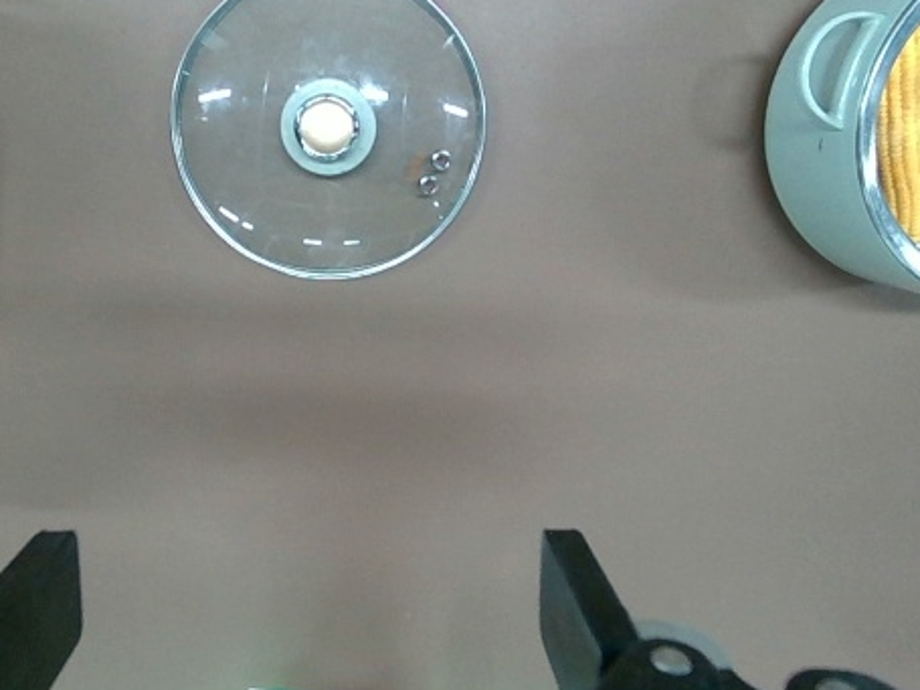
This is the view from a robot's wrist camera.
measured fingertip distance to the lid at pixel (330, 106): 0.43 metres
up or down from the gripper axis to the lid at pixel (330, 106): up
